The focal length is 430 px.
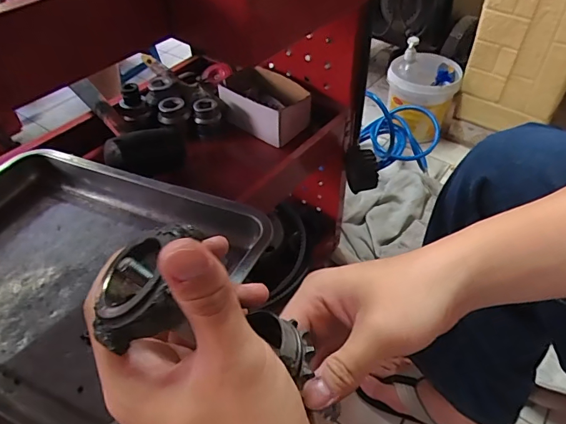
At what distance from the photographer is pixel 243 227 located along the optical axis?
0.49 m

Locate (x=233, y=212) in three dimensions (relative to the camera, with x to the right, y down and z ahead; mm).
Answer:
(-55, 0, 483)

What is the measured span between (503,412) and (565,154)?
42.2 centimetres

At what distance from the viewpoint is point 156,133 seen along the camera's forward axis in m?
0.62

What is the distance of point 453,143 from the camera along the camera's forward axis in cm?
127.2

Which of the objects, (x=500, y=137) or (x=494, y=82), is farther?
(x=494, y=82)

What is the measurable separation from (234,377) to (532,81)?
117.5 cm

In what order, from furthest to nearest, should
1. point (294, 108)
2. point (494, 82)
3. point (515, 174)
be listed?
point (494, 82), point (294, 108), point (515, 174)

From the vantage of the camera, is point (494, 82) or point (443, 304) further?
point (494, 82)

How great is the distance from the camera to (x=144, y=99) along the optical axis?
0.71 metres

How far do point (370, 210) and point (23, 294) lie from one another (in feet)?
2.52

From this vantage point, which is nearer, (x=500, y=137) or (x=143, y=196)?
(x=500, y=137)

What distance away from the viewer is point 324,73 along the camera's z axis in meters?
0.70

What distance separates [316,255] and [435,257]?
0.65m

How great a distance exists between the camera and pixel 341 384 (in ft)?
0.83

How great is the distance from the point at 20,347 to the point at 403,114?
41.56 inches

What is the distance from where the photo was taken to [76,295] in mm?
461

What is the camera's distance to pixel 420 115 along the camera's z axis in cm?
121.1

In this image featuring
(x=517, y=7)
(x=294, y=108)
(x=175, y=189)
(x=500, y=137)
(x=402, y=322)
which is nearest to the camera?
(x=402, y=322)

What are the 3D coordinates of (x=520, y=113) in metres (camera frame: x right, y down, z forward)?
(0.627, -0.260, 1.143)

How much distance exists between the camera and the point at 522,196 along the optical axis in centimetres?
38.2

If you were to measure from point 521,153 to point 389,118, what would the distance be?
792 mm

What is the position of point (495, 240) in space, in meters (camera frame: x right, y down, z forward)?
(0.140, 0.019, 0.284)
